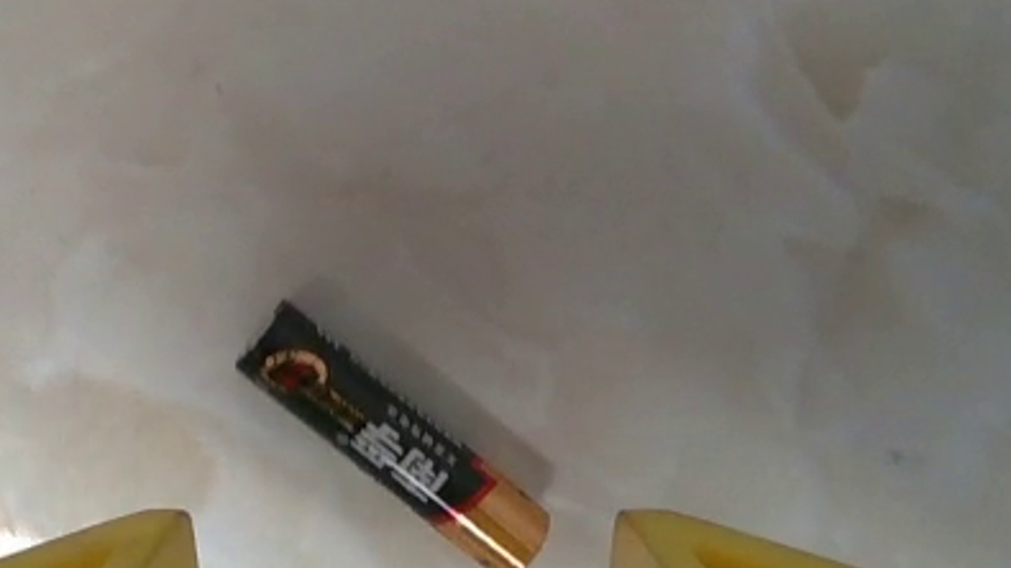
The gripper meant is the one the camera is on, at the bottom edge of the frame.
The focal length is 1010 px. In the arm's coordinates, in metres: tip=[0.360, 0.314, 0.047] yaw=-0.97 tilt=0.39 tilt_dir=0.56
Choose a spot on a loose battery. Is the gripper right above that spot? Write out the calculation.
Loose battery: pixel (400, 441)
Going straight down, the gripper lands at: (400, 463)
Error right in the image ≈ 0.001 m
Error up in the image ≈ 0.003 m
Image right, in the arm's axes = (cos(yaw), sin(yaw)) = (cos(-0.97), sin(-0.97)) = (0.565, -0.825)
Image up, in the arm's axes = (-sin(yaw), cos(yaw)) = (0.825, 0.565)
Move = error right · image right + error up · image up = 0.001 · (0.565, -0.825) + 0.003 · (0.825, 0.565) = (0.003, 0.001) m
Target = tip + move = (0.360, 0.314) + (0.003, 0.001) = (0.363, 0.315) m
Length of the move = √(0.003² + 0.001²) = 0.003 m
Lined up (within 0.02 m)? 0.003 < 0.02, so yes
